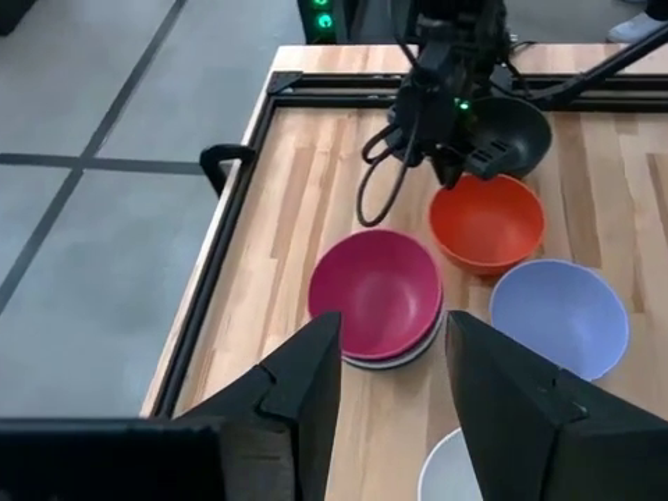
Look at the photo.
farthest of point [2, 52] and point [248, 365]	point [2, 52]
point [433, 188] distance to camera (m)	0.71
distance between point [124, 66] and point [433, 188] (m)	2.58
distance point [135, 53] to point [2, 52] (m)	0.94
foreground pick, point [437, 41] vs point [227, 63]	point [437, 41]
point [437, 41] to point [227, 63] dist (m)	2.36
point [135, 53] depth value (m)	2.73
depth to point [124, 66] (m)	2.67
